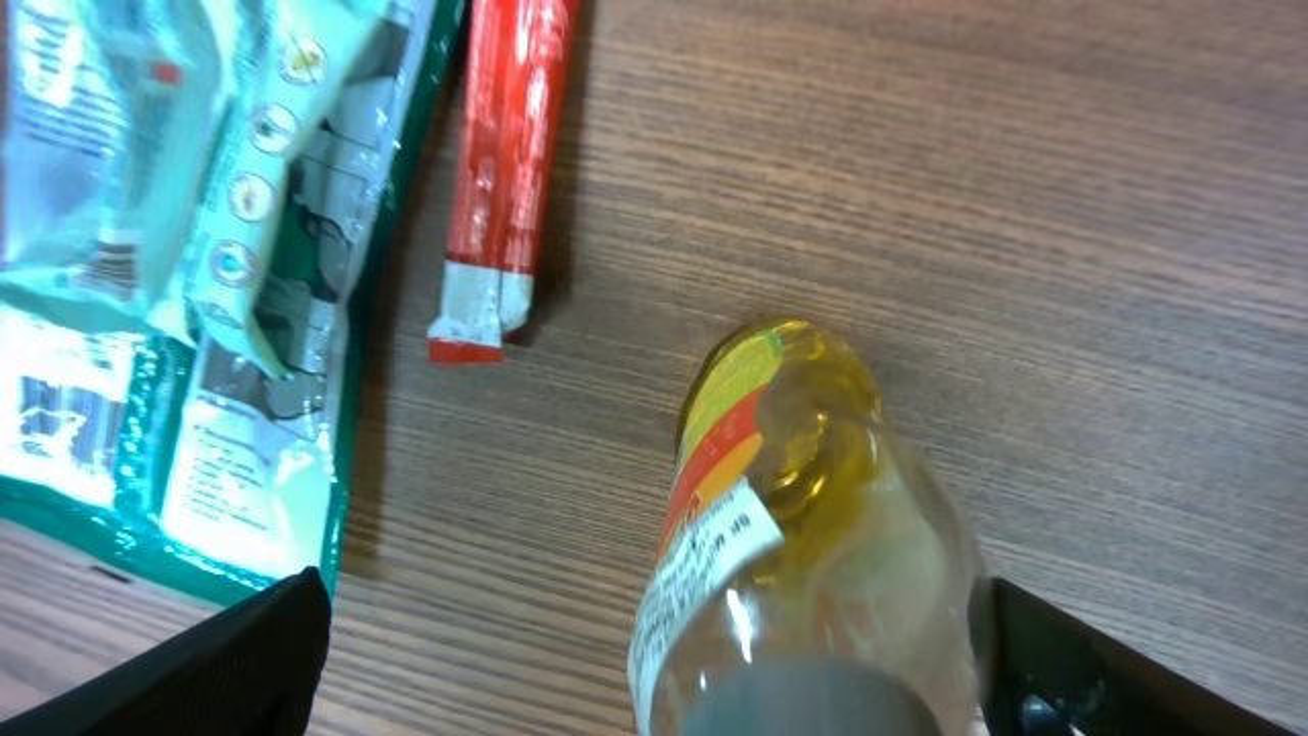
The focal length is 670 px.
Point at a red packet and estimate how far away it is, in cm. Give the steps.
Position in the image: (520, 43)
Endpoints: (458, 174), (545, 186)
Span in pixels = √((545 - 458)² + (186 - 174)²) = 88 px
True span ≈ 2.5 cm
Distance from the camera = focal length · true span / span in pixels = 670 · 2.5 / 88 = 19.0 cm
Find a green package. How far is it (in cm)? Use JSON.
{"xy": [174, 452], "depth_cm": 22.9}
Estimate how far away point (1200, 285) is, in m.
0.184
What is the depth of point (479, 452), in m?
0.227
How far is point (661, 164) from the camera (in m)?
0.196
